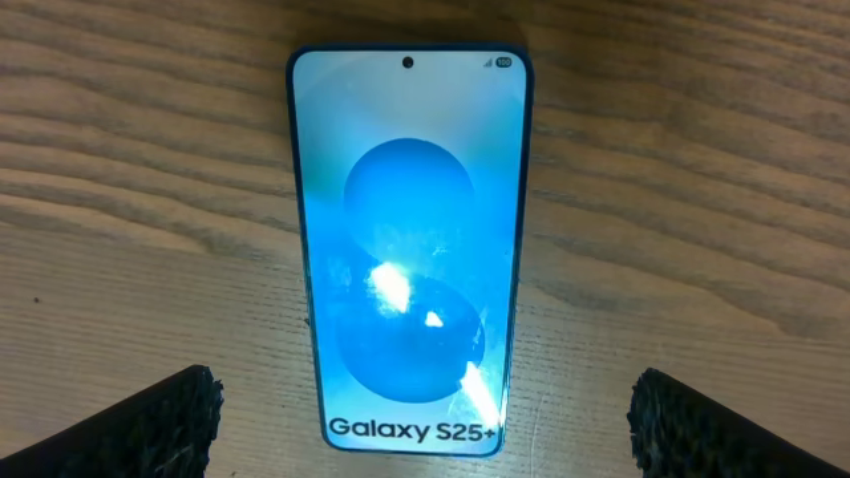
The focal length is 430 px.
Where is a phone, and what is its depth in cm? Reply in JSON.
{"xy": [412, 113], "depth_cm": 13.3}
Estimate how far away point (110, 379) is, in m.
0.183
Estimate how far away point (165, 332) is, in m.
0.174
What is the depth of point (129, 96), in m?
0.142
